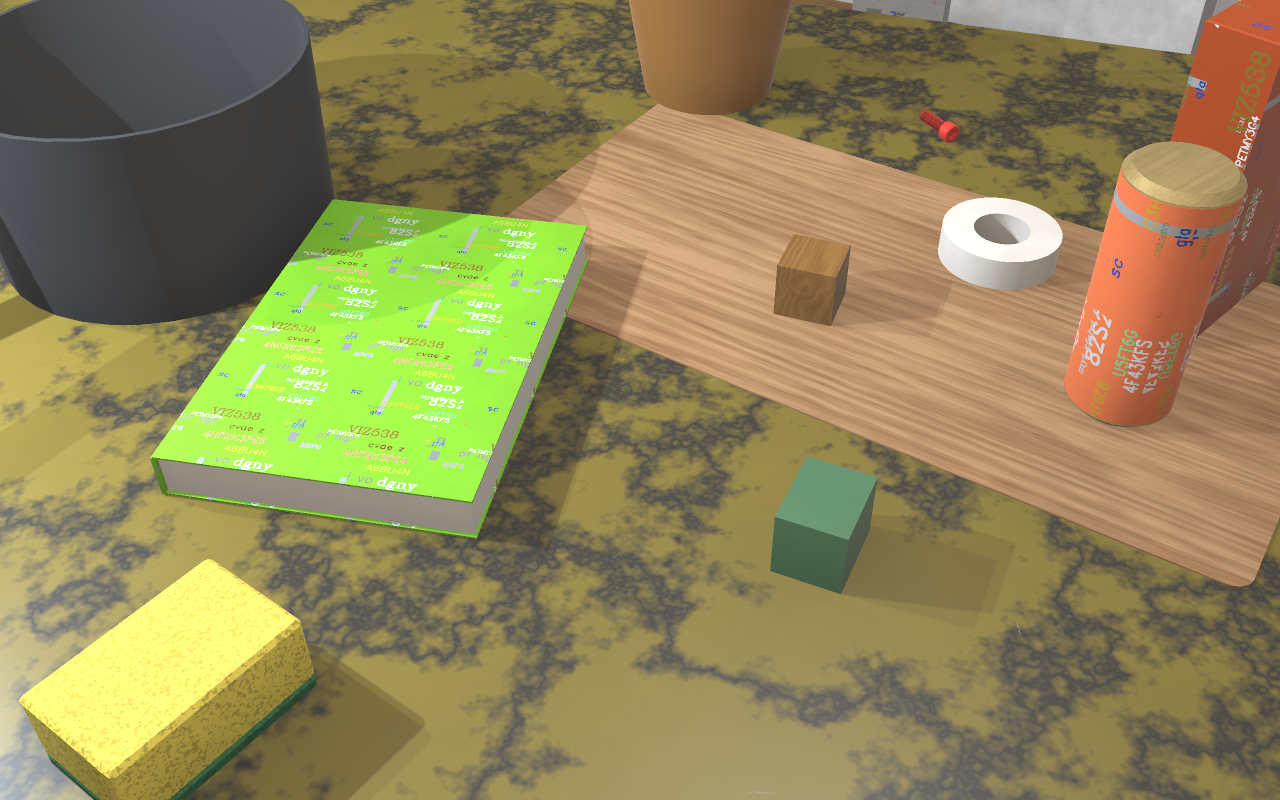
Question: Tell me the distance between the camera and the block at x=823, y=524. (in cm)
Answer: 54.9

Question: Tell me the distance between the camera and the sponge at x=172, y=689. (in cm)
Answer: 47.9

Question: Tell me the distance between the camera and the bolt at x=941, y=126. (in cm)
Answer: 85.6

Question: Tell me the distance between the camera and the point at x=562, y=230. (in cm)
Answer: 73.8

